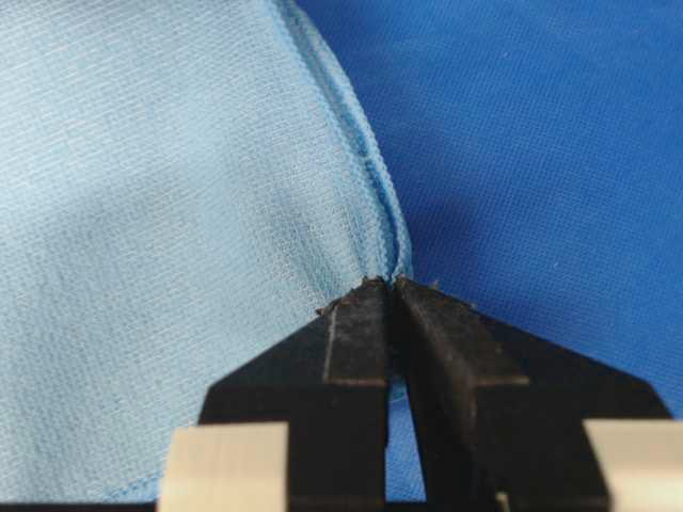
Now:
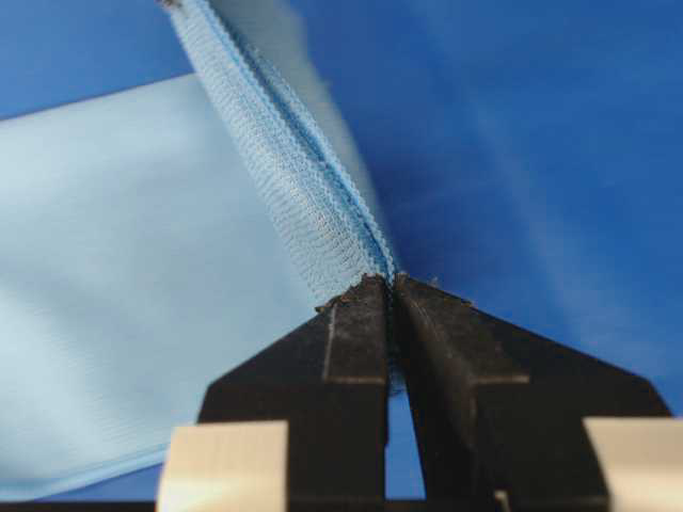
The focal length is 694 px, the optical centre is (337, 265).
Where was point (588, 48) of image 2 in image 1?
out of view
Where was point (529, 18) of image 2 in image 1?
out of view
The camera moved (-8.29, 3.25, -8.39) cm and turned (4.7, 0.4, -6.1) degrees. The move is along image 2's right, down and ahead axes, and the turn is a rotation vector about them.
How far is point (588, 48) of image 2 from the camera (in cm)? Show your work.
In image 1: out of view, so can't triangulate
Depth by eye ≈ 30.8 cm
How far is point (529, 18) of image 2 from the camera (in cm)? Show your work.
In image 1: out of view, so can't triangulate
Depth by eye ≈ 30.8 cm
